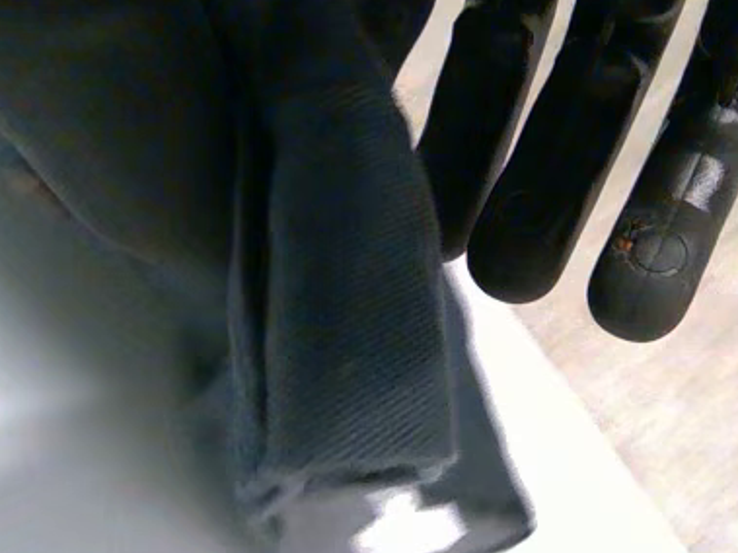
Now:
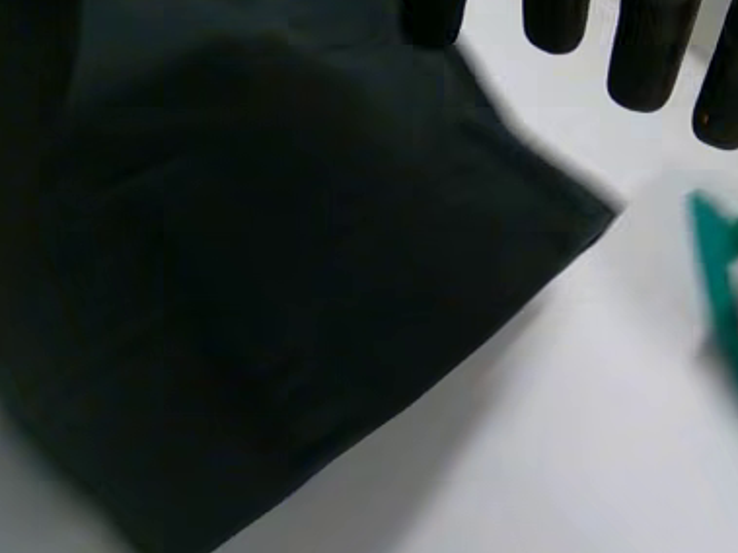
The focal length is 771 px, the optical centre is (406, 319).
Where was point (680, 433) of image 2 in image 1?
out of view
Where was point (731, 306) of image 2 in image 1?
out of view
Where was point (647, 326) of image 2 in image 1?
out of view
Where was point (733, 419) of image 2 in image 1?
out of view
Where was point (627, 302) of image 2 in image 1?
out of view
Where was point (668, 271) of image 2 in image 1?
out of view
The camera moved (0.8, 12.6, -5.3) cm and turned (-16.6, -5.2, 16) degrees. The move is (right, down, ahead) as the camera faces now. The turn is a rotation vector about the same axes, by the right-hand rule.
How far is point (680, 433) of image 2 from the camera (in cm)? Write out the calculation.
Match in image 1: out of view, so can't triangulate
Depth ≈ 28.5 cm
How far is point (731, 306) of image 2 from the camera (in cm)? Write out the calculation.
Match in image 1: out of view, so can't triangulate
Depth ≈ 35.9 cm
